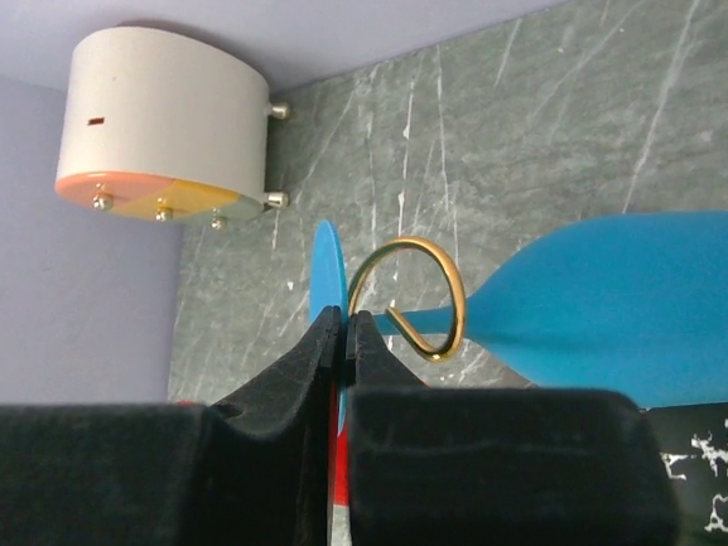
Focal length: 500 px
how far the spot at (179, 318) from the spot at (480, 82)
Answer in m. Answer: 0.642 metres
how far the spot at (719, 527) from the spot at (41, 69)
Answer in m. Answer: 0.891 metres
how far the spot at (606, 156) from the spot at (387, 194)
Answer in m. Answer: 0.229 metres
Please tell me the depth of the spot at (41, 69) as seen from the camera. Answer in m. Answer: 0.686 metres
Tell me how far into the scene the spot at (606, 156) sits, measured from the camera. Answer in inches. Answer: 15.2 inches
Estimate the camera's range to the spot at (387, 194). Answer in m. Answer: 0.545 metres
